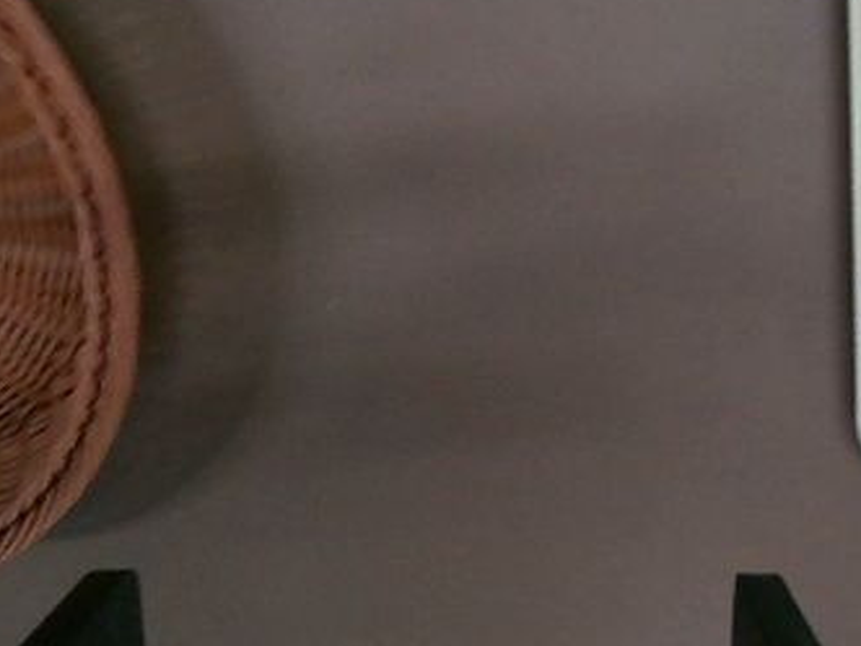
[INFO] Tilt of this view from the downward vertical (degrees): 24
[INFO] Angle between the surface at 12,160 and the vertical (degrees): 85
